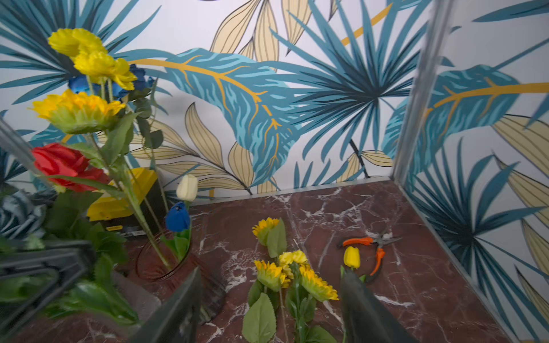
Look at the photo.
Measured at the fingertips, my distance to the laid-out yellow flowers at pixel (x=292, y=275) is 40.8 cm.
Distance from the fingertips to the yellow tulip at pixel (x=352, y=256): 44.5 cm.
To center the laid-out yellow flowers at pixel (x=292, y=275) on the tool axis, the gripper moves 5.2 cm to the right and 32.6 cm down.
